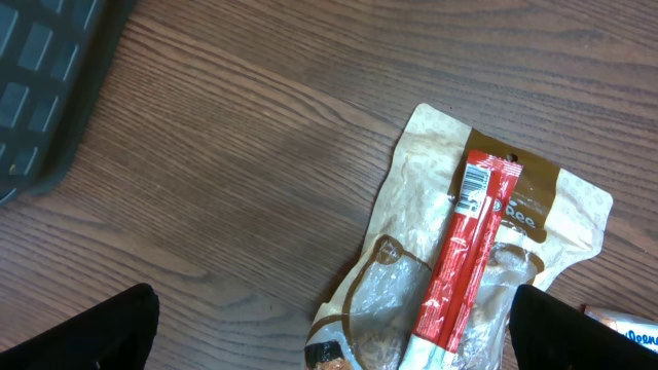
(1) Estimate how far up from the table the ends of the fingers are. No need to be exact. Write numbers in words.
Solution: One hundred fifty-nine millimetres.
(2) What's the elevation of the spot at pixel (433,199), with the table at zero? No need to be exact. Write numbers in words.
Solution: Twenty-five millimetres.
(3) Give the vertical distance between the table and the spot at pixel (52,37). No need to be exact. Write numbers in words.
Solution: Sixty-six millimetres.
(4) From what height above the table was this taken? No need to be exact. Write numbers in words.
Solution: Two hundred fifty-four millimetres.
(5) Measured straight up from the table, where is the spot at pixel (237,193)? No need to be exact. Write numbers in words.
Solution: Zero millimetres.
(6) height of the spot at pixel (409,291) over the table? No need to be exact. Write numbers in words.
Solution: Nineteen millimetres.
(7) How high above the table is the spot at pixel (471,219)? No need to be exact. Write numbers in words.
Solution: Thirty-eight millimetres.
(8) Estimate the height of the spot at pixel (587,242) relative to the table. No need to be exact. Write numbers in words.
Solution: Fifteen millimetres.
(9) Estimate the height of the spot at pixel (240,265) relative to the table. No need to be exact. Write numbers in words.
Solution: Zero millimetres.
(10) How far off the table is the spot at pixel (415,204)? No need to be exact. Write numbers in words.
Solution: Twenty-two millimetres.
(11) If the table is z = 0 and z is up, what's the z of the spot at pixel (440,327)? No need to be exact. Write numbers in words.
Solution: Forty-one millimetres.
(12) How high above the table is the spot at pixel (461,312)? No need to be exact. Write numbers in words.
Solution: Forty-two millimetres.
